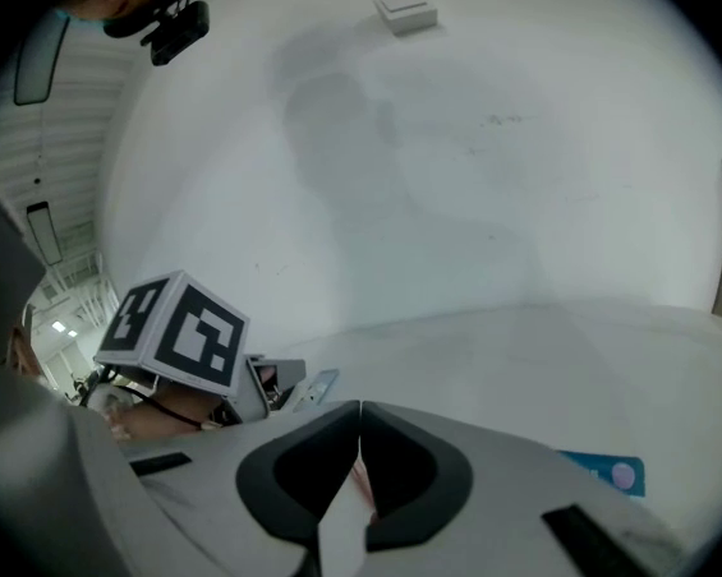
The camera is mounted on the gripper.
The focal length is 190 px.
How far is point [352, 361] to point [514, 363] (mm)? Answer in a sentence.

As the crow flies, point [352, 361] to point [514, 363] is 239 millimeters.

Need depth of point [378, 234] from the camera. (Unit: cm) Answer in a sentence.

Looking through the camera, point [378, 234] is about 34.0 centimeters away.

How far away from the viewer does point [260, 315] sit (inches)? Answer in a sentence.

Along the camera's viewing axis, point [260, 315] is 19.3 inches out.

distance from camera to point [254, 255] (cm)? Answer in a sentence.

Point [254, 255] lies at roughly 43.4 centimeters from the camera.

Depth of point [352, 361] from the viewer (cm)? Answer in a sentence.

Point [352, 361] has a depth from the camera of 30.8 centimeters.

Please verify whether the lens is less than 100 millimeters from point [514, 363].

no

